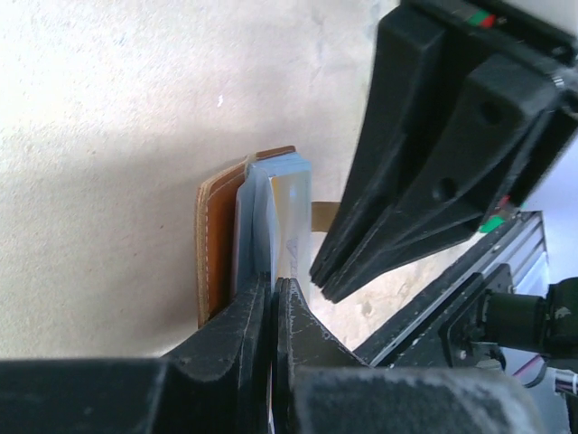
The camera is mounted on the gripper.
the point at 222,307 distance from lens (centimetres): 12
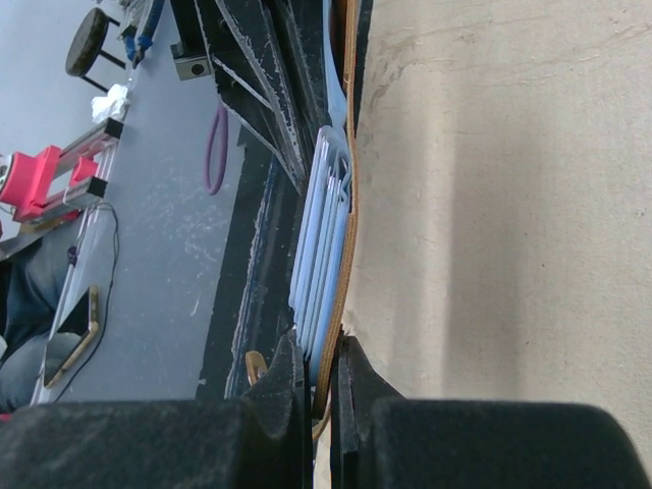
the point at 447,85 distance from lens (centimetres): 30
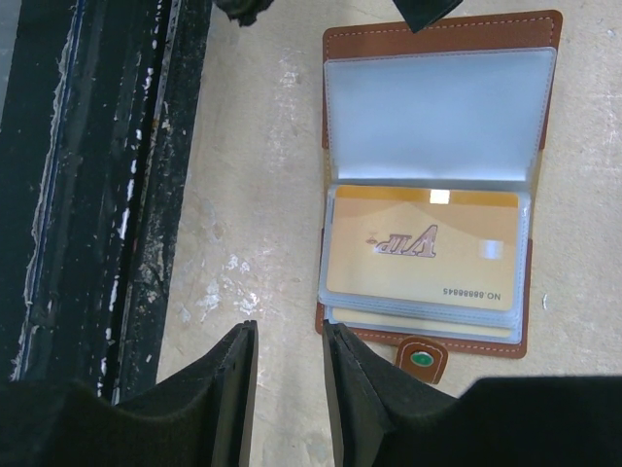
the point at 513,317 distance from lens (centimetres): 19
